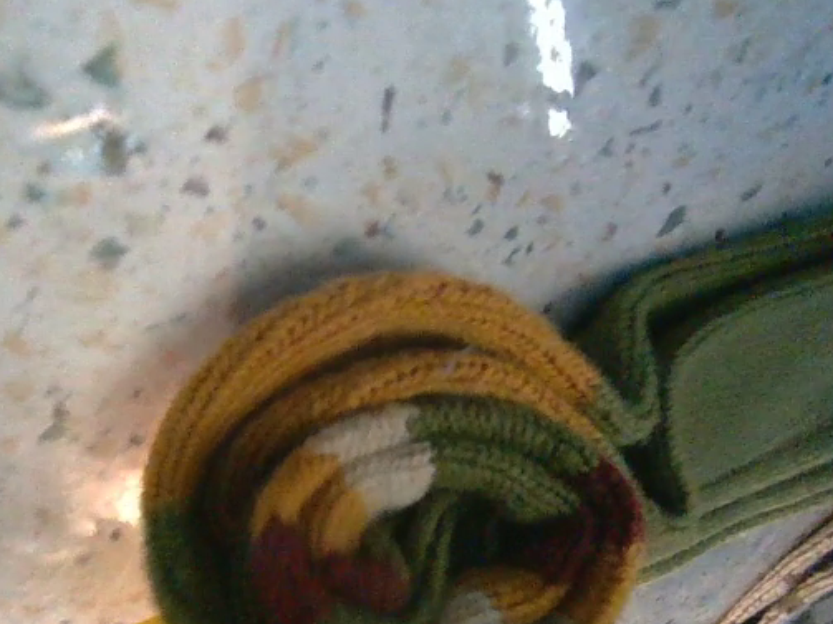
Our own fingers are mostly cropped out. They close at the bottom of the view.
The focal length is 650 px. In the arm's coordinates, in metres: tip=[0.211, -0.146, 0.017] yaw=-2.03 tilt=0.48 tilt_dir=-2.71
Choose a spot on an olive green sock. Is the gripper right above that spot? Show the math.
Olive green sock: at (772, 378)
Going straight down, the gripper lands at: (324, 544)
Gap right in the image ≈ 0.067 m
Gap up in the image ≈ 0.022 m
Image right, in the arm's axes = (cos(yaw), sin(yaw)) = (cos(-2.03), sin(-2.03)) = (-0.443, -0.896)
Image up, in the arm's axes = (-sin(yaw), cos(yaw)) = (0.896, -0.443)
Move = gap right × image right + gap up × image up = 0.067 × (-0.443, -0.896) + 0.022 × (0.896, -0.443) = (-0.010, -0.070) m
New position = tip + move = (0.211, -0.146) + (-0.010, -0.070) = (0.201, -0.216) m
Length of the move = √((-0.010)² + (-0.070)²) = 0.071 m
Lined up (within 0.02 m)? 0.071 ≥ 0.02, so no
